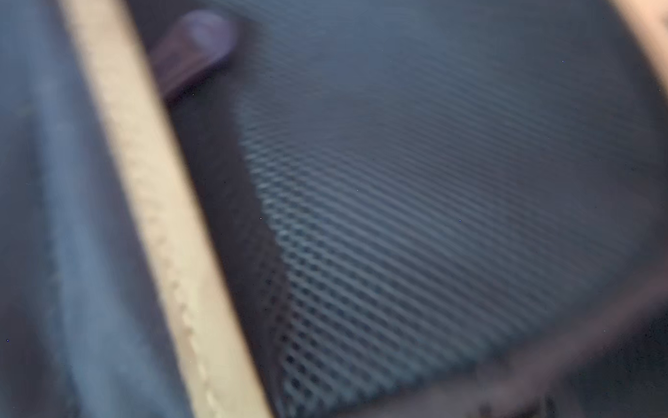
The 3D distance between pixel 256,47 and pixel 272,402 comes to 72 millimeters.
The straight-line distance between pixel 276,378 and pixel 336,73 is 65 millimeters.
From the lens, pixel 276,378 is about 78 millimeters away.
